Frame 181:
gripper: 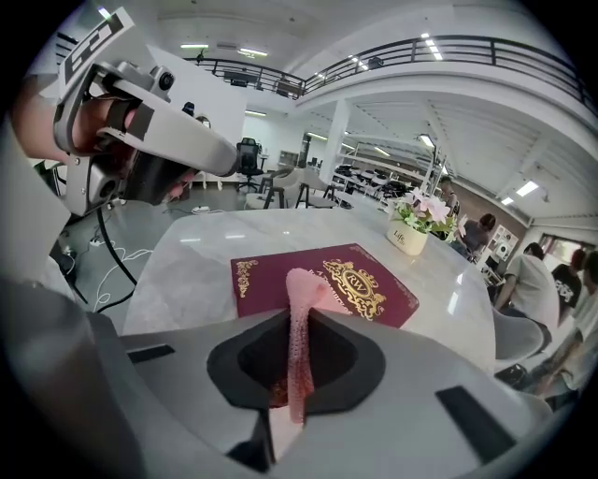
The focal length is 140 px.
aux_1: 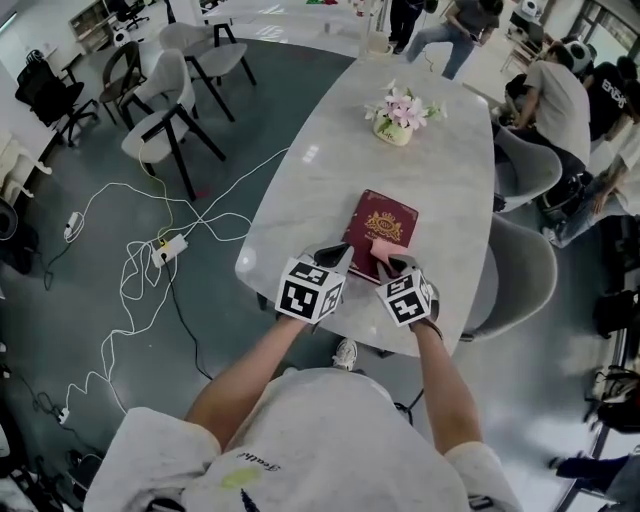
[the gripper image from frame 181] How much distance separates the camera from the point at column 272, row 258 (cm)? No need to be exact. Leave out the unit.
18
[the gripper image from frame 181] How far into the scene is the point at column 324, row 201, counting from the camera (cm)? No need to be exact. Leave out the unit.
183
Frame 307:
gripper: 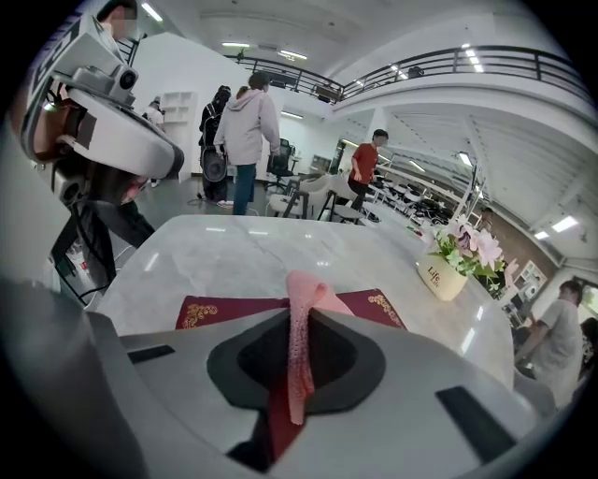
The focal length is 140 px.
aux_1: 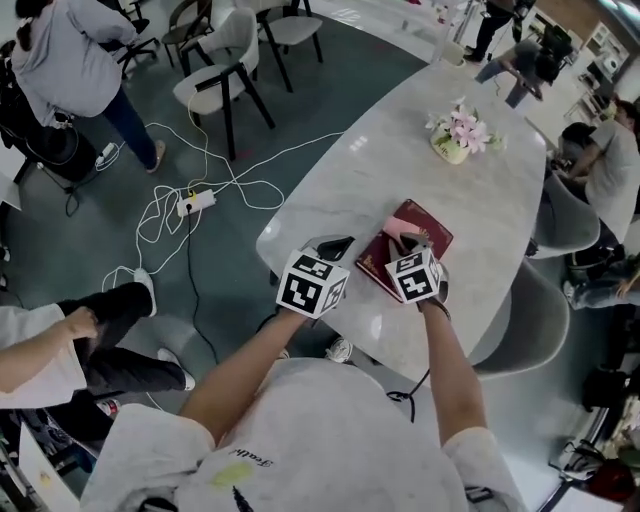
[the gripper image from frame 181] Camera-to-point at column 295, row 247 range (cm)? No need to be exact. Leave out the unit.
29
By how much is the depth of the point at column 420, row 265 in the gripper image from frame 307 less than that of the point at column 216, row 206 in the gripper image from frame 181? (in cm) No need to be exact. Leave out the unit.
172
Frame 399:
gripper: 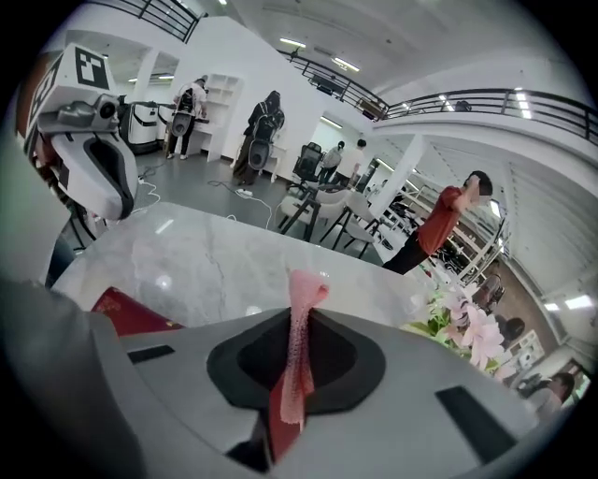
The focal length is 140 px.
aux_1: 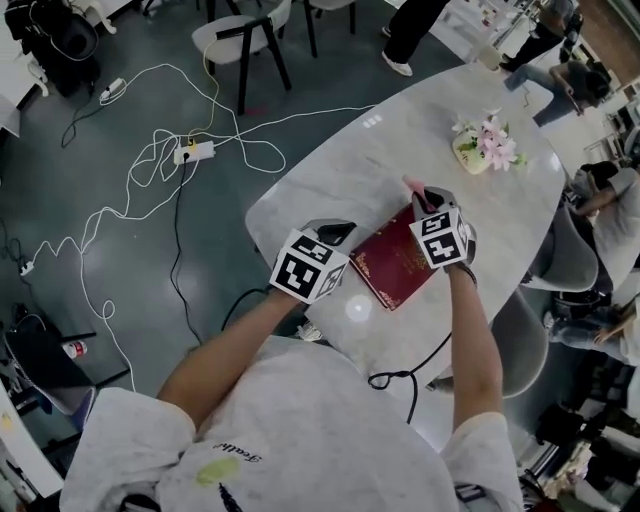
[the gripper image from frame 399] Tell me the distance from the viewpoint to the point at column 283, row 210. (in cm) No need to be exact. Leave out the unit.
119
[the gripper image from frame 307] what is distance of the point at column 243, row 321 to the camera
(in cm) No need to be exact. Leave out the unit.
7
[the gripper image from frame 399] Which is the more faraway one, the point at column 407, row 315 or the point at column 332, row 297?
point at column 407, row 315
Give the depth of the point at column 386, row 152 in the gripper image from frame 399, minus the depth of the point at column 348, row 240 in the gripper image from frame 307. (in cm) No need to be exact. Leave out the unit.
359
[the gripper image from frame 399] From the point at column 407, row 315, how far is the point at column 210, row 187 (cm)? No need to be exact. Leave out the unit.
240
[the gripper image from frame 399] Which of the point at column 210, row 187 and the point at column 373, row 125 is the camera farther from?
point at column 373, row 125
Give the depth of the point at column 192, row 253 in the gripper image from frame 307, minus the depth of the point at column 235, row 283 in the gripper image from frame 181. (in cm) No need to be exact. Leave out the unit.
6
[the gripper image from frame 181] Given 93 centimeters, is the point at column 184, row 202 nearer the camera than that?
Nope
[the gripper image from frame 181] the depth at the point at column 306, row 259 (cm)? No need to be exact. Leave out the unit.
19
